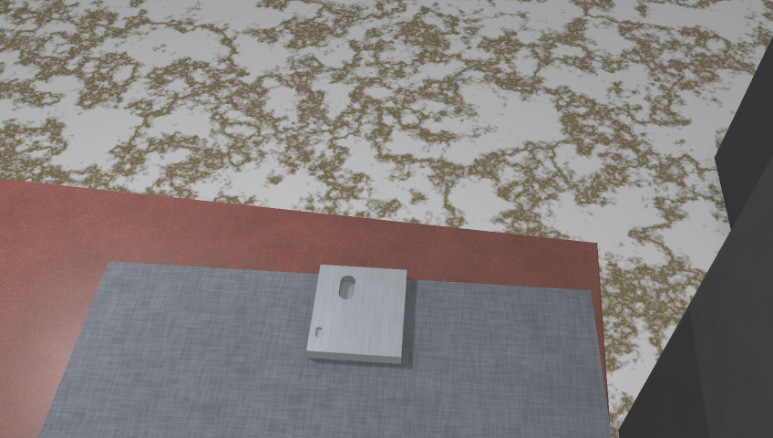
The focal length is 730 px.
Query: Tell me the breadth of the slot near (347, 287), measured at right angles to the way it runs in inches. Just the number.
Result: 0.8
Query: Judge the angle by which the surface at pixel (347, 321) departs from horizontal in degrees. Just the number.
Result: 0
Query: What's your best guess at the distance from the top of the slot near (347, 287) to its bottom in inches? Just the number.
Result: 0.6
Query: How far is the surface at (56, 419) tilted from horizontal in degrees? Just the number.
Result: 0
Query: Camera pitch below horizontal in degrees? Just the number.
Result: 49
